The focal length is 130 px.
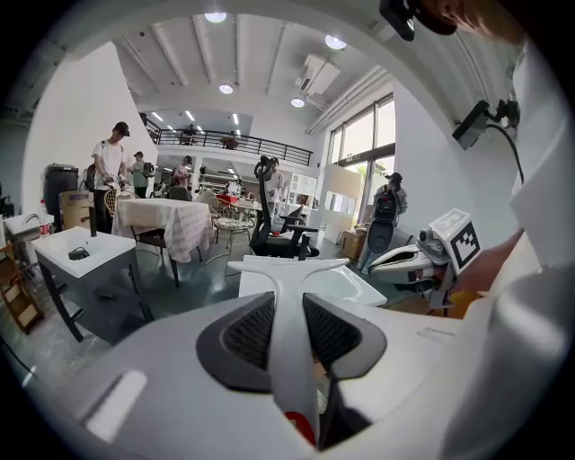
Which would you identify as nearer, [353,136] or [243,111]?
[353,136]

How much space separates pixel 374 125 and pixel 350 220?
9.618 feet

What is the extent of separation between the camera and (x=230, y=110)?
187.21 inches

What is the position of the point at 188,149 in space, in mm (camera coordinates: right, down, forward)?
(-4370, -3479, 4646)

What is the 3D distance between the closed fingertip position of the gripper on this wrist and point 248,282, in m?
0.443

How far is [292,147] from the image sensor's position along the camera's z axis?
5.908 meters

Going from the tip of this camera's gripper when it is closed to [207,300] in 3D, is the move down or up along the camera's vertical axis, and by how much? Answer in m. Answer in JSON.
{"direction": "down", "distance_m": 0.498}

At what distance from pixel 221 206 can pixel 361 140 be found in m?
4.481

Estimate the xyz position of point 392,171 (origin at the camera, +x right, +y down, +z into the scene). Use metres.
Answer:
(2.526, -1.406, 2.677)

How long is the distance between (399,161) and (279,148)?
512.6 cm

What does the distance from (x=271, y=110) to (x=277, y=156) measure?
232.7 cm

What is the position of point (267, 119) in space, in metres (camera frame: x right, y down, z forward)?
(-0.968, -5.119, 5.263)

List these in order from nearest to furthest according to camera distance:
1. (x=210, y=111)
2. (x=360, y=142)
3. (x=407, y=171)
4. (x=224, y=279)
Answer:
(x=224, y=279)
(x=407, y=171)
(x=360, y=142)
(x=210, y=111)

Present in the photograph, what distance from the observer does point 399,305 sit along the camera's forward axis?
123.0 centimetres

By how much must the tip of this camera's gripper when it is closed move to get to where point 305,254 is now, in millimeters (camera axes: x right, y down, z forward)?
(82, 84, 599)

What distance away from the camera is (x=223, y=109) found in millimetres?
4628

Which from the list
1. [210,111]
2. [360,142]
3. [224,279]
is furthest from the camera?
[210,111]

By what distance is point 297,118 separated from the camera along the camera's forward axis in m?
5.459

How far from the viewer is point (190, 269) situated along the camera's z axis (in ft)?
3.930

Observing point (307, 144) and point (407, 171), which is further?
point (307, 144)

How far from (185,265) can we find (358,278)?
1585mm

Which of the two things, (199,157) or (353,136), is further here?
(199,157)

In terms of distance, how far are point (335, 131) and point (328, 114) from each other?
871mm

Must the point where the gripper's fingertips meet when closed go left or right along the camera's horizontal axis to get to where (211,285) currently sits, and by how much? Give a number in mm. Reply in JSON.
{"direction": "left", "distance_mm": 688}

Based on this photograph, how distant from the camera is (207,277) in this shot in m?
1.164

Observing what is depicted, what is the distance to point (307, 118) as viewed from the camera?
551.4 centimetres

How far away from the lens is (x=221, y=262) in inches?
58.84
